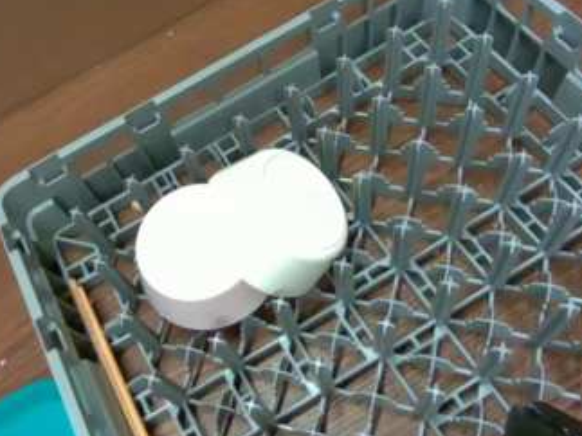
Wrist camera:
**Question:** the spot at column 298, row 429 further than 98 cm from cam
**Answer:** No.

**Question:** Where along the depth axis is the spot at column 6, row 222, counting from the camera?
**Answer:** 46.6 cm.

**Question:** Compared to the spot at column 352, row 332, how much farther from the lens is the spot at column 454, row 13?
**Answer:** 11.7 cm.

**Question:** So how far away from us is the spot at column 249, row 60 in this picture?
**Answer:** 52.7 cm.

**Question:** What distance separates the spot at column 109, row 190 from the camera?
**Answer:** 54.6 cm.

**Question:** What's the spatial distance between the spot at column 319, row 323 and the spot at column 249, row 60?
**Answer:** 24.1 cm.

**Question:** What's the 3D distance the spot at column 6, row 222 to the spot at column 298, row 429?
**Answer:** 29.0 cm.

**Question:** What depth does the camera see the spot at column 319, row 323 at?
**Answer:** 48.8 cm.

